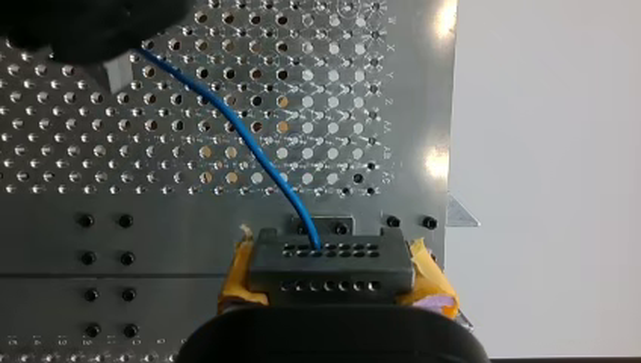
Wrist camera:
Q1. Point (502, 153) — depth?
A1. 15.0 inches

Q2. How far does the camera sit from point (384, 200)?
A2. 14.3 inches

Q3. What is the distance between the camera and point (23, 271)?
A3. 14.3 inches

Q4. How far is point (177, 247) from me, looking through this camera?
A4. 14.3 inches

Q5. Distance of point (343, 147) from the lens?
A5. 14.0 inches

